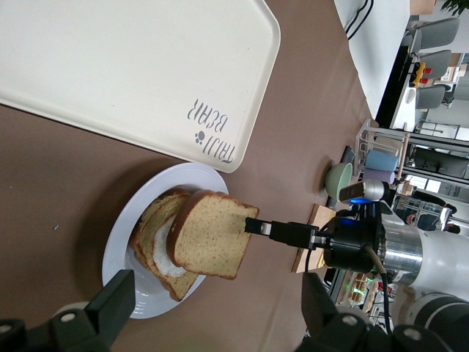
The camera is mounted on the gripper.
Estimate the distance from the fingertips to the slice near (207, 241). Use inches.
Around 8.0 in.
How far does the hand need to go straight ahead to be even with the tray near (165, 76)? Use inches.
Around 7.3 in.
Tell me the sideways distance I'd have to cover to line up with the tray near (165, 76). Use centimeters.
Left by 7.4 cm.
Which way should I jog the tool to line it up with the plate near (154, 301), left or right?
Left.
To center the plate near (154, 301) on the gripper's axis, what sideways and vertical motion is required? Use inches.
Left by 4.0 in, then down by 4.8 in.
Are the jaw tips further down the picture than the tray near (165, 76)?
Yes.
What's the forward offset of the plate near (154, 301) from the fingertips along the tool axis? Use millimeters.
Around 209 mm.
